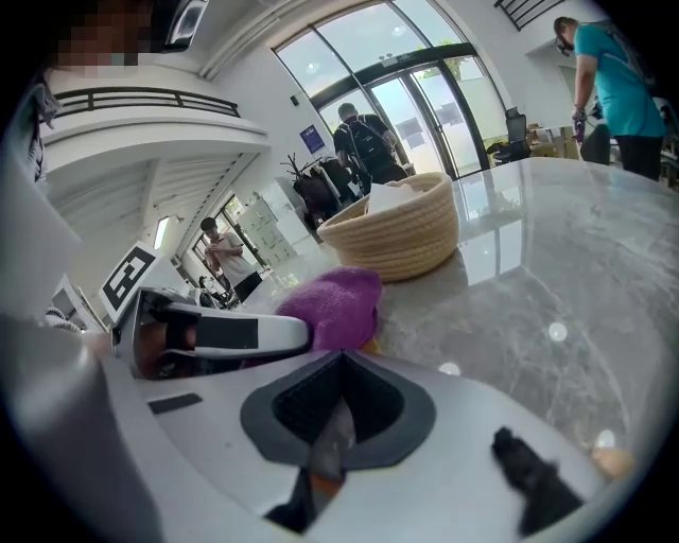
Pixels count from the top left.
Question: How far apart are pixel (442, 245) and pixel (274, 200) in real space, point to point?
Answer: I get 3.05 meters.

Question: How far apart are pixel (231, 160) and pixel (297, 152) in real space, point to point?
Answer: I get 1.39 meters.

Question: How far apart are pixel (327, 184) and pixel (437, 141) in real space, point to point?
Answer: I get 2.20 meters.

Question: Tell me the distance from the viewpoint to pixel (407, 317).
Answer: Looks like 0.15 meters.

Question: What's the distance from my viewpoint to pixel (327, 184)?
Answer: Roughly 2.32 meters.

Question: depth from camera for pixel (274, 200)
Answer: The depth is 2.61 meters.

